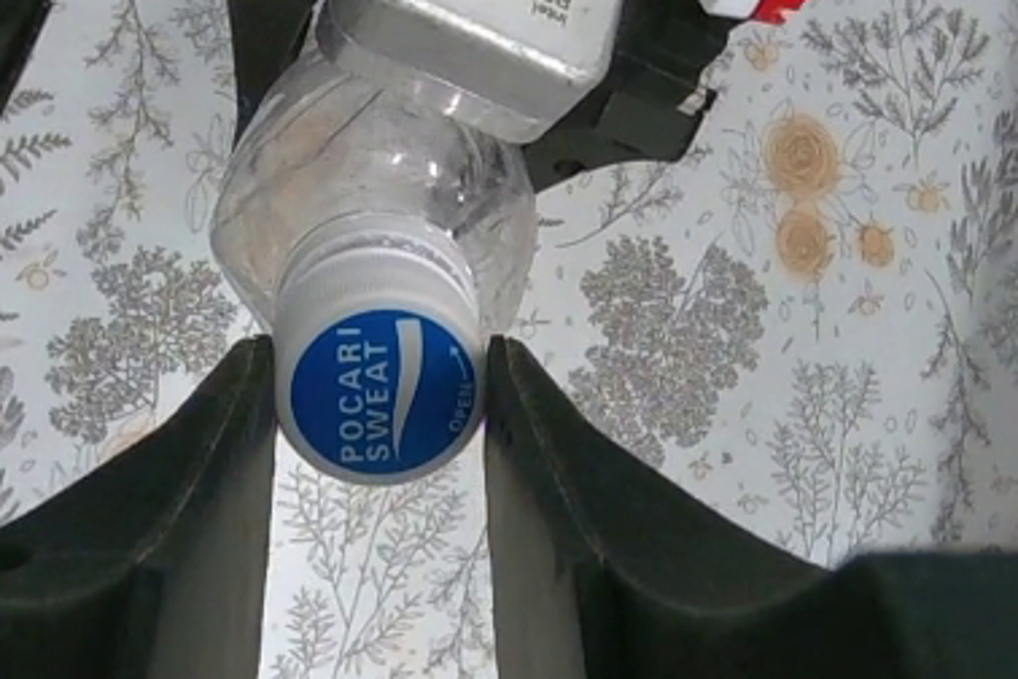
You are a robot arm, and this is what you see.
[request] I want the one farther from the camera, the blue-white cap or the bottle.
[reply] The bottle
[request] To pick up the blue-white cap, how wide is it across? Measure in millimeters. No need to be exact. Say it as you would aloud.
[reply] Twenty-eight millimetres
[request] How far would I have to move to get from the bottle at x=372, y=219 to the blue-white cap at x=378, y=324 in a straight line? Measure in millimeters. No need to be exact. Say it as you would aloud.
[reply] Twenty-five millimetres
